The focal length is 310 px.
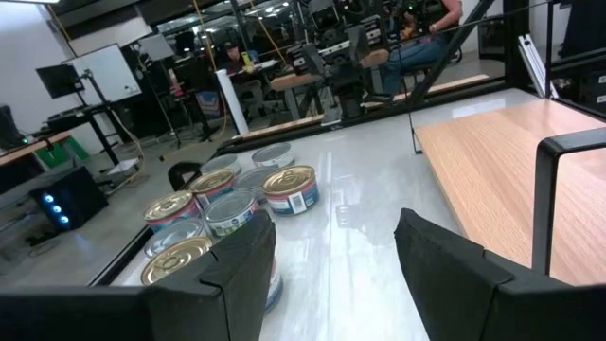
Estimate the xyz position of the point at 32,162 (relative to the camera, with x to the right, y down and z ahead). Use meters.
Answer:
(-2.700, -0.112, 2.997)

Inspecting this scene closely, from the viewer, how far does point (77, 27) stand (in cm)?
399.2

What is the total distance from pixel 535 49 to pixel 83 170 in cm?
385.7

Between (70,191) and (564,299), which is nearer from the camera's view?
(564,299)

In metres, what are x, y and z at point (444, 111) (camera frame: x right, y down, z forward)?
(0.288, -0.130, 0.635)

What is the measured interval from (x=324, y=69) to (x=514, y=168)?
0.405 m

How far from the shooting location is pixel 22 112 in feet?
11.898

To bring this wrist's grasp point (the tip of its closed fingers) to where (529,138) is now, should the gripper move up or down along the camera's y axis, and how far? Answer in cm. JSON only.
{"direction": "up", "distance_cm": 5.9}

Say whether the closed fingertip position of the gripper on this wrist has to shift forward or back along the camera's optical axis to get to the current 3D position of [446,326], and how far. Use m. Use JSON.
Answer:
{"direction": "back", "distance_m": 0.036}

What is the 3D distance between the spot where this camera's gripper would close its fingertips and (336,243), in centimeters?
26.9

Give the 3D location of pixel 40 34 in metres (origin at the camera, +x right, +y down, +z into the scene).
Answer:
(-3.345, -1.752, 3.823)

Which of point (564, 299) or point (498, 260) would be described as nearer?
point (564, 299)

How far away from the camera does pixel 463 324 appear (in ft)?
0.219

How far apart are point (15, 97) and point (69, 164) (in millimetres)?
1185

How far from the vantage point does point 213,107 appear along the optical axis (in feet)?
14.785

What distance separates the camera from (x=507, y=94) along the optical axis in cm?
60.9

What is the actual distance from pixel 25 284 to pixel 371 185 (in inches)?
117.65

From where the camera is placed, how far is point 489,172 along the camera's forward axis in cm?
31.4

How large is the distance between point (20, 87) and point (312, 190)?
4780 millimetres

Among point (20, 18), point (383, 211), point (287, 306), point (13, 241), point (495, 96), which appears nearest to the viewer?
point (287, 306)

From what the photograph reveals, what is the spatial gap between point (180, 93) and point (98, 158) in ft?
5.028

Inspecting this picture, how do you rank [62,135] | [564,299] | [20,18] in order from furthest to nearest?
[20,18]
[62,135]
[564,299]

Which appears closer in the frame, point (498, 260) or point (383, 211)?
point (498, 260)

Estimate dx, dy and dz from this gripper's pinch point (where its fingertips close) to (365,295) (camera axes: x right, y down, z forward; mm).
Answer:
(47, 96, 181)

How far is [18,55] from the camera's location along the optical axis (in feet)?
11.935

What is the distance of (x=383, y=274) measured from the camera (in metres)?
0.306

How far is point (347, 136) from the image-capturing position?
0.660 m
